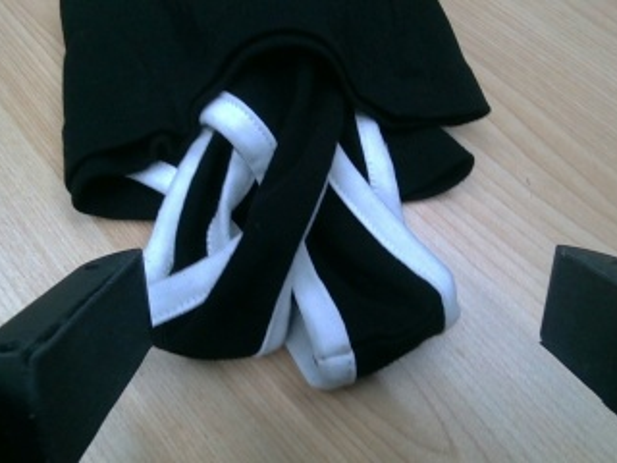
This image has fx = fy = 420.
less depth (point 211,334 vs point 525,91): Point 211,334.
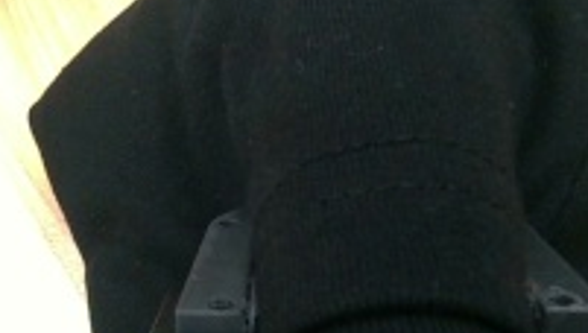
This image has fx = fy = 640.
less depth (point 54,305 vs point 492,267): Point 492,267.
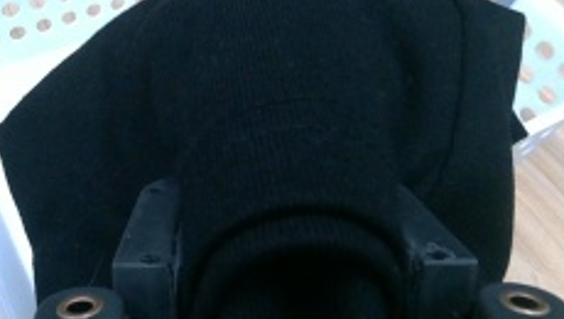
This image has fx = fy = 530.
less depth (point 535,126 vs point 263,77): Point 263,77.
